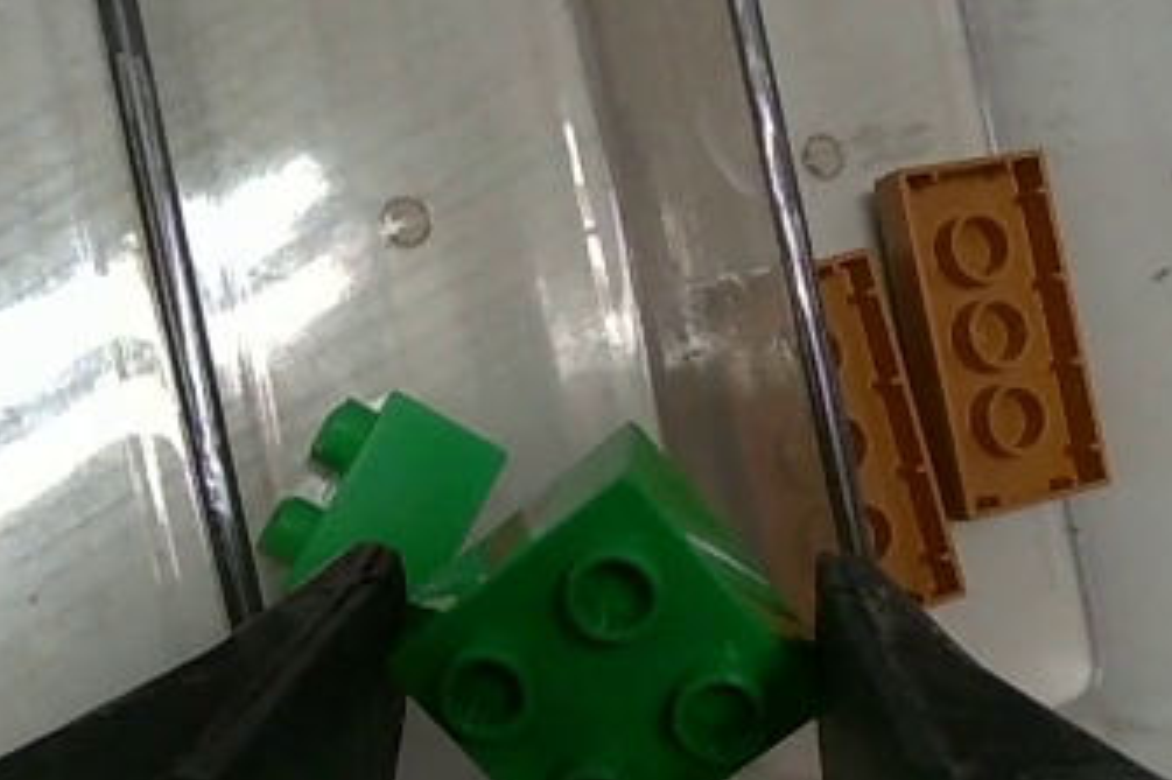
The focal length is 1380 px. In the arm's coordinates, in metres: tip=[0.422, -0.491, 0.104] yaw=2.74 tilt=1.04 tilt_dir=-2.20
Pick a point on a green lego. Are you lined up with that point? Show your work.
Green lego: pixel (603, 652)
Spot straight below the gripper: (609, 583)
Error right in the picture ≈ -0.005 m
Error up in the picture ≈ -0.006 m
Picture right, in the arm's axes = (cos(yaw), sin(yaw)) = (cos(2.74), sin(2.74)) = (-0.920, 0.391)
Picture up, in the arm's axes = (-sin(yaw), cos(yaw)) = (-0.391, -0.920)
Move = error right × picture right + error up × picture up = -0.005 × (-0.920, 0.391) + (-0.006) × (-0.391, -0.920) = (0.007, 0.004) m
New position = tip + move = (0.422, -0.491) + (0.007, 0.004) = (0.429, -0.487) m
Distance to move = √(0.007² + 0.004²) = 0.008 m
Lined up (within 0.02 m)? 0.008 < 0.02, so yes
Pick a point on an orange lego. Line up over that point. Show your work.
Orange lego: pixel (907, 529)
Spot straight below the gripper: (609, 583)
Error right in the picture ≈ 0.081 m
Error up in the picture ≈ 0.011 m
Picture right, in the arm's axes = (cos(yaw), sin(yaw)) = (cos(2.74), sin(2.74)) = (-0.920, 0.391)
Picture up, in the arm's axes = (-sin(yaw), cos(yaw)) = (-0.391, -0.920)
Move = error right × picture right + error up × picture up = 0.081 × (-0.920, 0.391) + 0.011 × (-0.391, -0.920) = (-0.079, 0.022) m
New position = tip + move = (0.422, -0.491) + (-0.079, 0.022) = (0.343, -0.469) m
Distance to move = √((-0.079)² + 0.022²) = 0.082 m
Lined up to begin with (within 0.02 m)? 0.082 ≥ 0.02, so no
